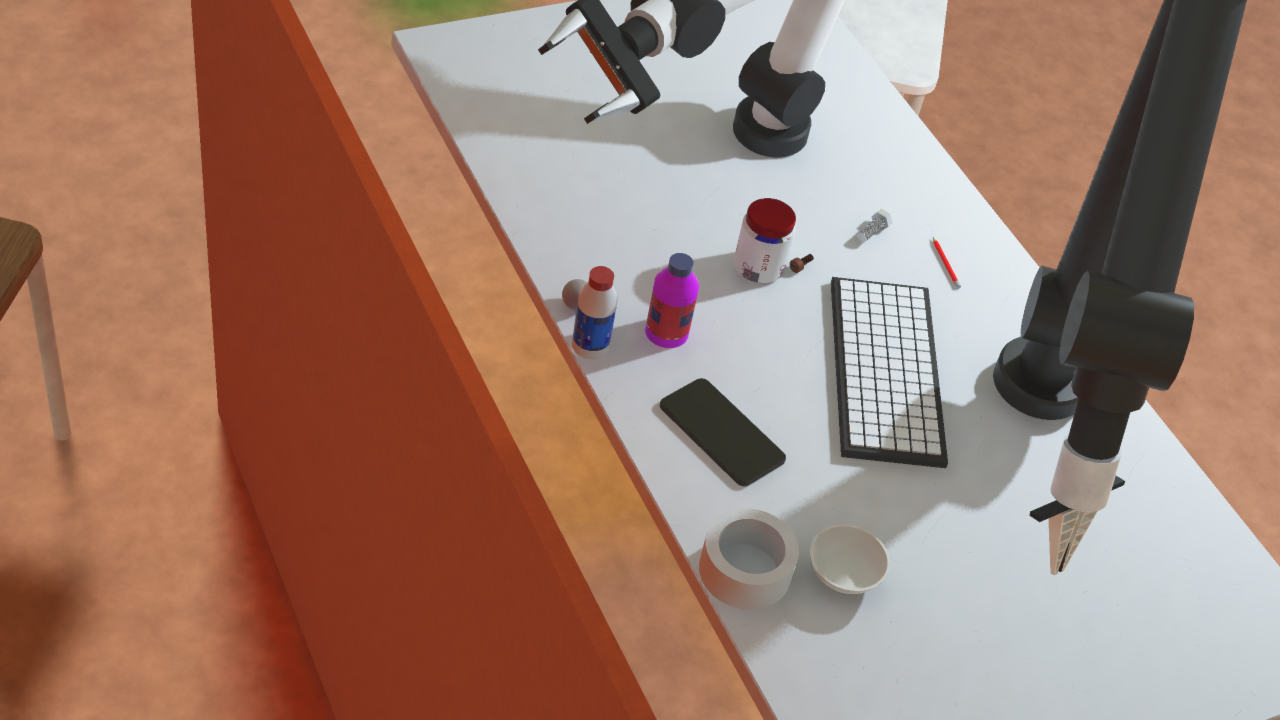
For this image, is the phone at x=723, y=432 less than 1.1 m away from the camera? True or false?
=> False
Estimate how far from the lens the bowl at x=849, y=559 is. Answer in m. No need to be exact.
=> 2.1
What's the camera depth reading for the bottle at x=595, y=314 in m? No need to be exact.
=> 2.2
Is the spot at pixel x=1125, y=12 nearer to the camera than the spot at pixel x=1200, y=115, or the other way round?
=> spot at pixel x=1200, y=115
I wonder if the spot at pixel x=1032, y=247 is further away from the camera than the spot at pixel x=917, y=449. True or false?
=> True
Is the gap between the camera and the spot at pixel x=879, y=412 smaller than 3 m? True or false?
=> True
